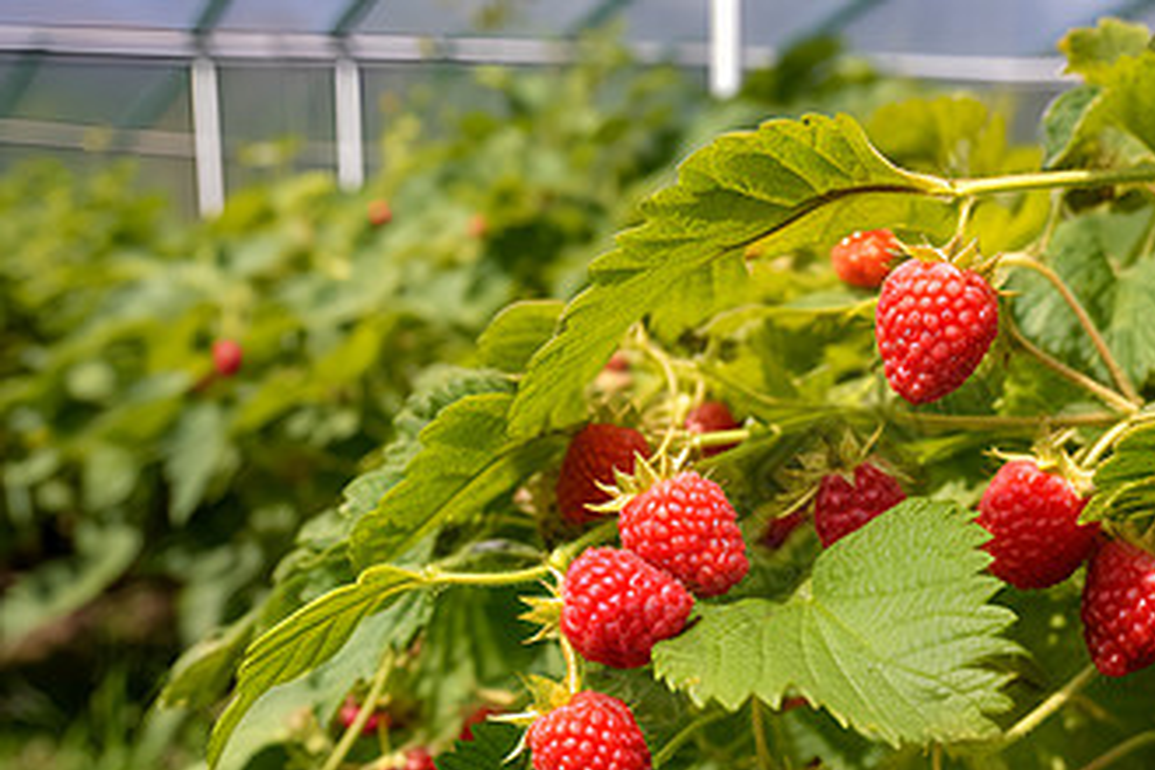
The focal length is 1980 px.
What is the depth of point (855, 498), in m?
0.343
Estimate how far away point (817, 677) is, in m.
0.301
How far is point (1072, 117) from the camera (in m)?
0.398
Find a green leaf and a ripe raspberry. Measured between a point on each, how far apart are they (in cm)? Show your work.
Green leaf: at (715, 243), depth ~ 32.9 cm
Ripe raspberry: at (932, 327), depth ~ 31.8 cm
Difference in the image plane ~ 3.8 cm
Depth difference = 32.9 - 31.8 = 1.1 cm
Distance = sqrt(difference in the image plane**2 + depth difference**2) = sqrt(3.8**2 + 1.1**2) = 4.0 cm
